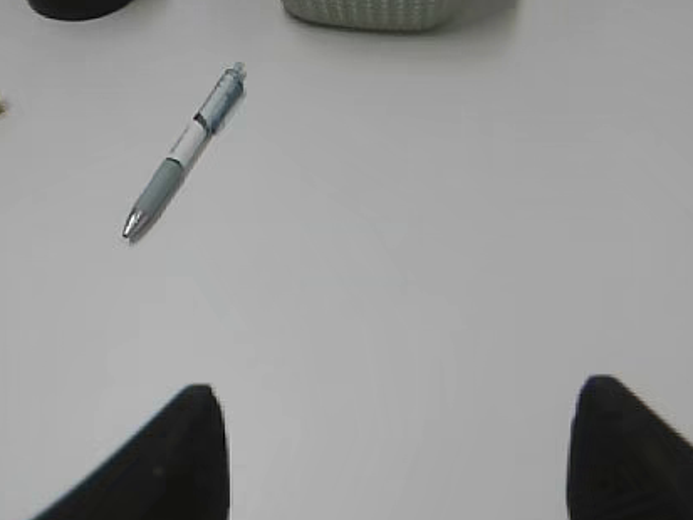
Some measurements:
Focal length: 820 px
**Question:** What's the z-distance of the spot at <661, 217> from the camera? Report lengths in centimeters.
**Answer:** The depth is 43.2 centimeters.

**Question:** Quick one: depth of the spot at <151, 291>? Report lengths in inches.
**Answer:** It's roughly 16.6 inches from the lens.

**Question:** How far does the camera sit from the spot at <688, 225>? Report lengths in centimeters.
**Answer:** Maybe 42.7 centimeters.

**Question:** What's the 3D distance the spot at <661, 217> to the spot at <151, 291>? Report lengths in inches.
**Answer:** Approximately 10.6 inches.

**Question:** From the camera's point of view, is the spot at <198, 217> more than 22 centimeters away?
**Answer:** yes

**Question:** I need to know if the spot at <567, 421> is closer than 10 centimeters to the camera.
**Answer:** no

